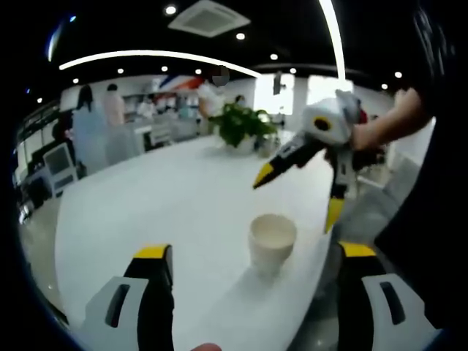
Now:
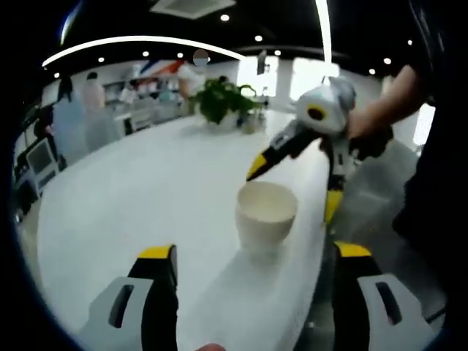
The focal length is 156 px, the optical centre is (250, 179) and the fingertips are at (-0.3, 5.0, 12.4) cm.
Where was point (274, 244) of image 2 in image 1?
[278, 264]
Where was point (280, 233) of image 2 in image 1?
[282, 256]
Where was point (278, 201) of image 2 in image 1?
[282, 231]
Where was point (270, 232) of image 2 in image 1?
[274, 255]
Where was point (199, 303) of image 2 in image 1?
[208, 310]
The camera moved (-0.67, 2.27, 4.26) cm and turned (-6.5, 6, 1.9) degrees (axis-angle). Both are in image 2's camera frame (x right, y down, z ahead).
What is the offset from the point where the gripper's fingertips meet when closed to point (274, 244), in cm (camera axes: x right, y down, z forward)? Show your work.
Same point in image 1: (278, 264)
Lens distortion: too large to triangulate
Depth by eye ≈ 17.5 cm
Right of the camera ≈ 3.0 cm
Down from the camera ≈ 7.8 cm
From the fingertips = (right, down, depth) - fingertips = (3.0, 7.8, 17.5) - (-0.3, 5.0, 12.4) = (3.3, 2.8, 5.1) cm
Between the fingers? no
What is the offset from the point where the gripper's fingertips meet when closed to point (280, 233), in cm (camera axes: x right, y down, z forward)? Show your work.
Same point in image 1: (282, 256)
Lens distortion: too large to triangulate
Depth by eye ≈ 16.4 cm
Right of the camera ≈ 3.4 cm
Down from the camera ≈ 6.0 cm
From the fingertips = (right, down, depth) - fingertips = (3.4, 6.0, 16.4) - (-0.3, 5.0, 12.4) = (3.7, 1.0, 4.0) cm
Between the fingers? no
